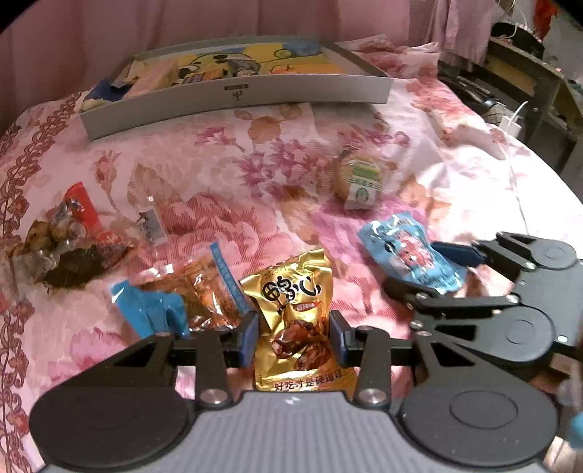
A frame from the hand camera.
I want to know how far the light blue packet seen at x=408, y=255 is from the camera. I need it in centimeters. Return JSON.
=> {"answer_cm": 20.3}
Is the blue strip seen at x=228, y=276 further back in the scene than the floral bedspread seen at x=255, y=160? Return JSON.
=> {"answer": false}
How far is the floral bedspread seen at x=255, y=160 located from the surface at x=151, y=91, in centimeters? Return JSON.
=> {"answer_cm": 14.7}
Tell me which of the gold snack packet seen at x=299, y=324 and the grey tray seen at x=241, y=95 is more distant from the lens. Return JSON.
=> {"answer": "grey tray"}
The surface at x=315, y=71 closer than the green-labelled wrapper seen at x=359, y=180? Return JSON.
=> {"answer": false}
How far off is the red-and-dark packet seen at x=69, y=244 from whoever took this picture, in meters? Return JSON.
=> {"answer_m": 0.162}
